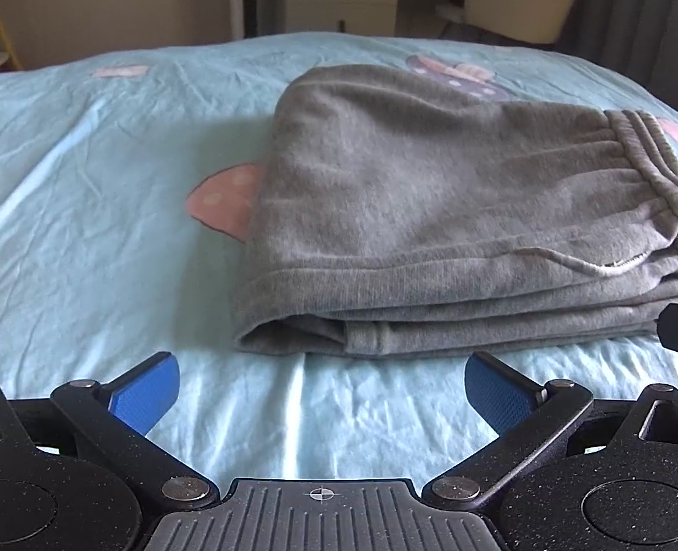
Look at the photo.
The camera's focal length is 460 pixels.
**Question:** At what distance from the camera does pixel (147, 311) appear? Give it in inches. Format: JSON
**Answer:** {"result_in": 9.6}

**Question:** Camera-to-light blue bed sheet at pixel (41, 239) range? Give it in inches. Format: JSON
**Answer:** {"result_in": 10.9}

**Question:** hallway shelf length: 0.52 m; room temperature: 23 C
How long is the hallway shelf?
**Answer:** 0.52 m

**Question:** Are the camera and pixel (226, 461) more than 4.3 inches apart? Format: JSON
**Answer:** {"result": true}

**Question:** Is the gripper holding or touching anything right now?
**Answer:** No, it isn't holding anything

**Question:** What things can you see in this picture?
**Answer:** Folded grey garment, light blue bedding, gripper, chair, furniture

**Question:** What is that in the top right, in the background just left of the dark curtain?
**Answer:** Part of a beige chair

